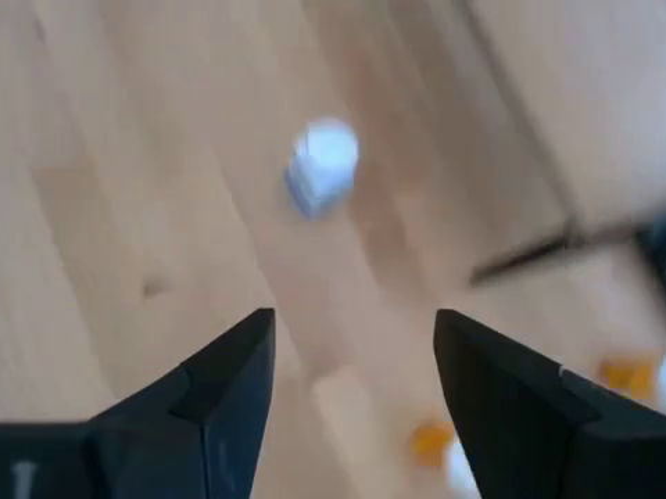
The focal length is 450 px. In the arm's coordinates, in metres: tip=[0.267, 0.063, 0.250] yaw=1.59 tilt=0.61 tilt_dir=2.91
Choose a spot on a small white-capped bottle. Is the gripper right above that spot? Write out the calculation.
Small white-capped bottle: at (322, 168)
Spot straight below the gripper: (274, 342)
Offset right in the image: about 0.024 m
Offset up in the image: about 0.122 m
Image right, in the arm's axes = (cos(yaw), sin(yaw)) = (cos(1.59), sin(1.59)) = (-0.019, 1.000)
Image up, in the arm's axes = (-sin(yaw), cos(yaw)) = (-1.000, -0.019)
Move = offset right * image right + offset up * image up = 0.024 * (-0.019, 1.000) + 0.122 * (-1.000, -0.019) = (-0.122, 0.022) m
New position = tip + move = (0.267, 0.063) + (-0.122, 0.022) = (0.145, 0.085) m
Distance to move = sqrt((-0.122)^2 + 0.022^2) = 0.124 m
Lined up (within 0.02 m)? 0.124 >= 0.02, so no
